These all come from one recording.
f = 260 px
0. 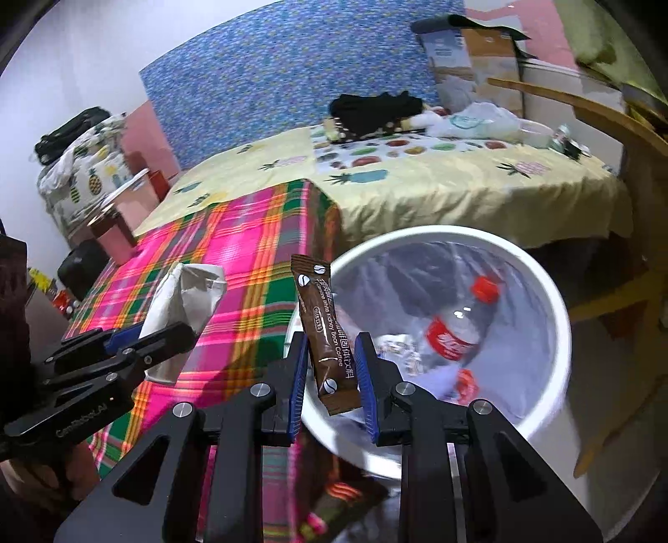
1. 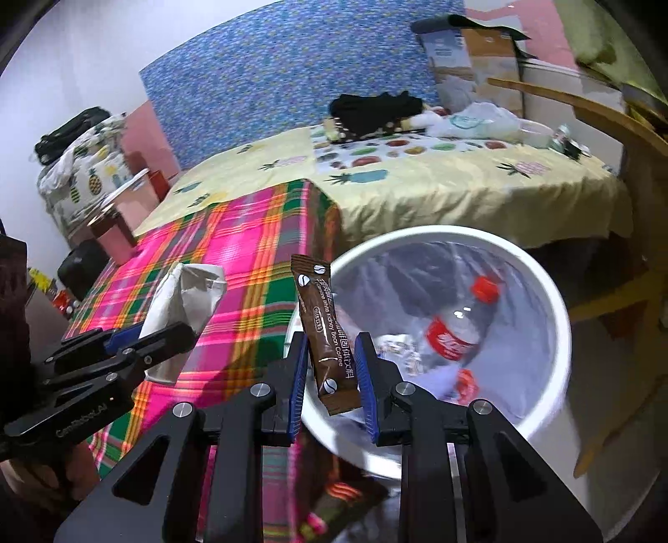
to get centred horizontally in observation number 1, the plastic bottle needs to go left.
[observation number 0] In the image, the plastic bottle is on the right.
